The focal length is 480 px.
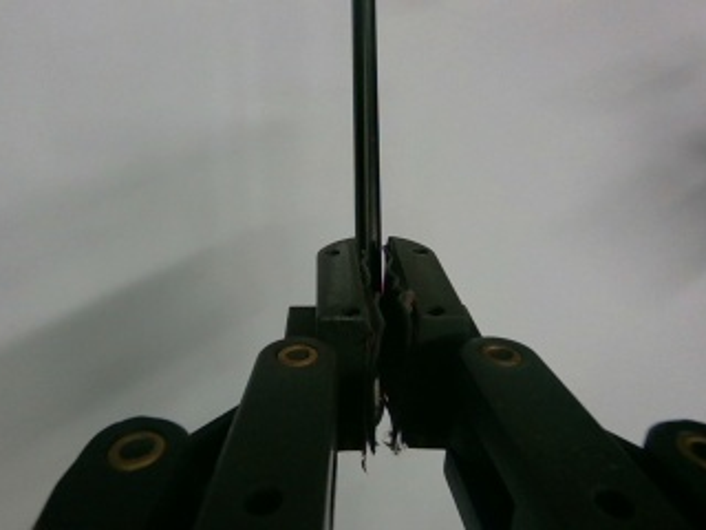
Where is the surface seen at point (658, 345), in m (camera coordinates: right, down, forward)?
(0.159, 0.042, 0.258)

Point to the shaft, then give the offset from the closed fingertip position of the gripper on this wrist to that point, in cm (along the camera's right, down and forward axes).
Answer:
(365, 122), offset (-0.1, -4.1, 0.2)

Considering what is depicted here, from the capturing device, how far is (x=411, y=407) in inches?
3.29

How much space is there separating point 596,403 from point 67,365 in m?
0.22

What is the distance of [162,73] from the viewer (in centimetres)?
19.4

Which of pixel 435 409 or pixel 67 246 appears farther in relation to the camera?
pixel 67 246

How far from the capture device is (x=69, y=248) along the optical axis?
0.523ft

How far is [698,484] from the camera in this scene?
0.06m

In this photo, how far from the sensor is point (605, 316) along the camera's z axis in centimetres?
25.0

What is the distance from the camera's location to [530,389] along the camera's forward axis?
0.07 m

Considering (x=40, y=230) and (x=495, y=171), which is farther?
(x=495, y=171)

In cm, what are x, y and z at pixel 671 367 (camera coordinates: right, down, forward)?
(16.5, 5.3, 25.6)

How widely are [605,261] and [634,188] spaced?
61mm

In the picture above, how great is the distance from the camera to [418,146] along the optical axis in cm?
23.6

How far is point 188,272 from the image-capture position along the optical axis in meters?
0.17

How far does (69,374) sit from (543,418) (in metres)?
0.14

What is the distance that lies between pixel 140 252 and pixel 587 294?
213 millimetres

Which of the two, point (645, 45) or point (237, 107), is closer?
point (237, 107)
